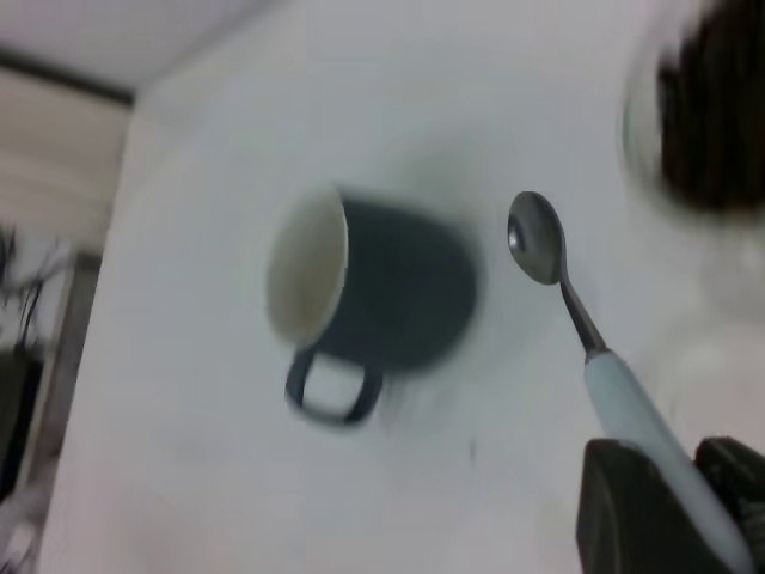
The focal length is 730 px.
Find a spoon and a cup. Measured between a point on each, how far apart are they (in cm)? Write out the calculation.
Spoon: pixel (705, 513), depth ~ 11.8 cm
Cup: pixel (373, 281), depth ~ 34.4 cm
Offset across the image ~ 6.8 cm
Depth offset = 34.4 - 11.8 = 22.6 cm
Distance = sqrt(offset across the image**2 + depth offset**2) = sqrt(6.8**2 + 22.6**2) = 23.6 cm
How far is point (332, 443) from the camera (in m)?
0.463
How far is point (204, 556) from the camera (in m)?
0.563
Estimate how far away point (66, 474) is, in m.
0.861
